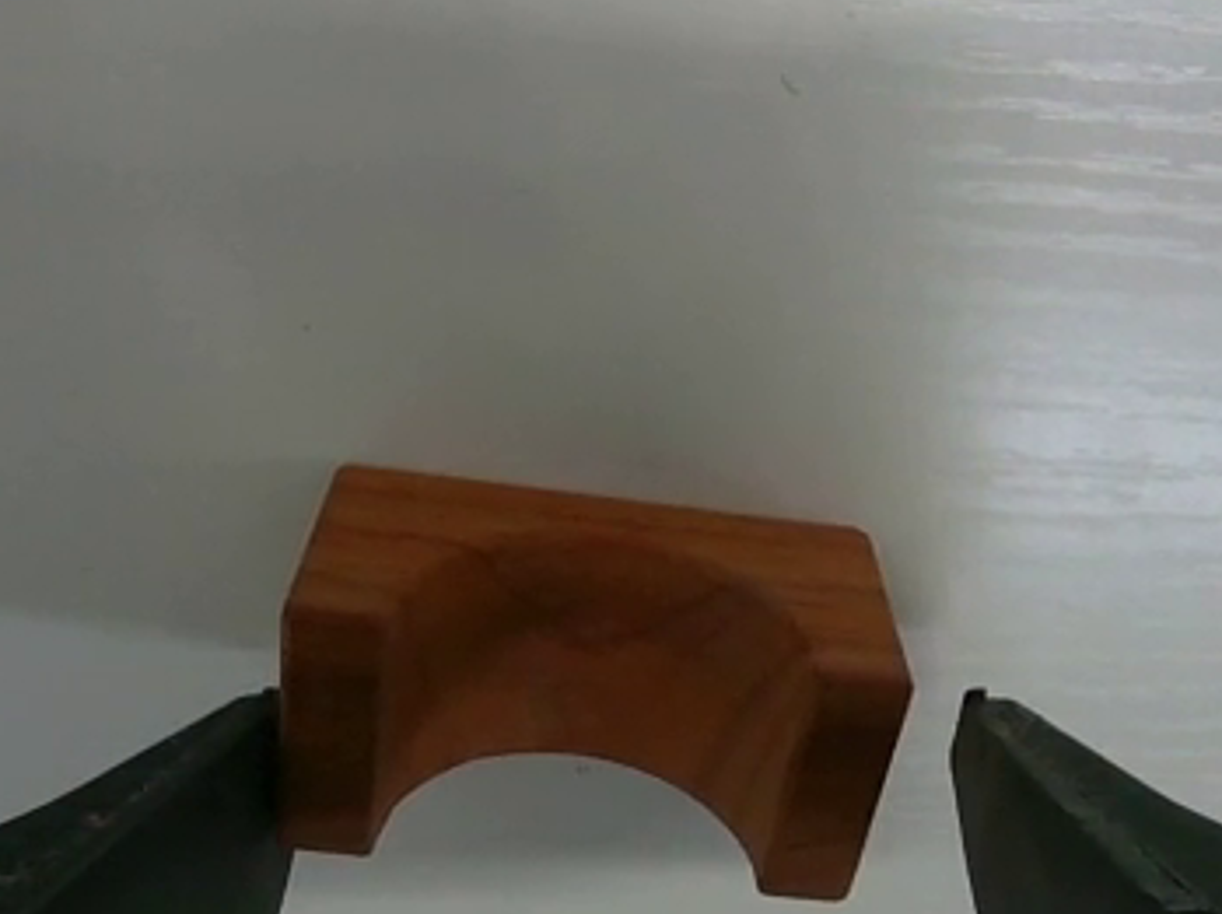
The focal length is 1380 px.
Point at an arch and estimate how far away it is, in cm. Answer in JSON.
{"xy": [470, 621], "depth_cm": 14.0}
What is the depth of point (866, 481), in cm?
15.0
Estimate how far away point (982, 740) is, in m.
0.136
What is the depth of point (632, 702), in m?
0.148
